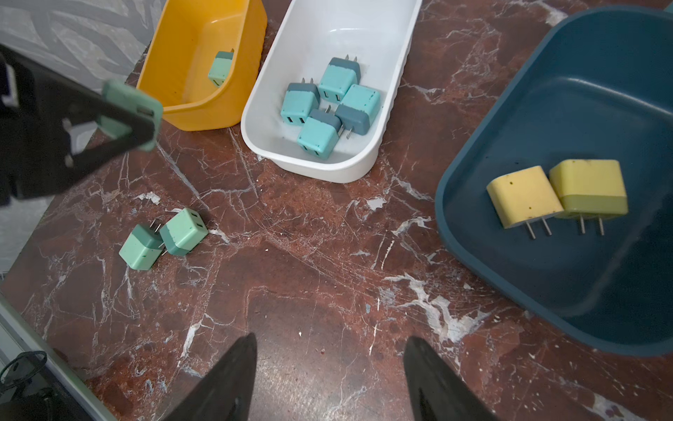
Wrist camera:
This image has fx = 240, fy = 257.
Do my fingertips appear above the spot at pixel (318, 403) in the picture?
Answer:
Yes.
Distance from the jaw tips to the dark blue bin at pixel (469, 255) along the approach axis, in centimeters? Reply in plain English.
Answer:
Moving straight along its axis, the tool tip reaches the level of the dark blue bin at pixel (469, 255) after 8.3cm.
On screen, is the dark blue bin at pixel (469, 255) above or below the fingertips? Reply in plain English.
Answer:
In the camera image, the dark blue bin at pixel (469, 255) is above the fingertips.
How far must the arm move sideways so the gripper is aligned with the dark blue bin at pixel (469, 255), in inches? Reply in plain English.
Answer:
The lateral offset of the dark blue bin at pixel (469, 255) from the gripper fingertips is 4.1in right.
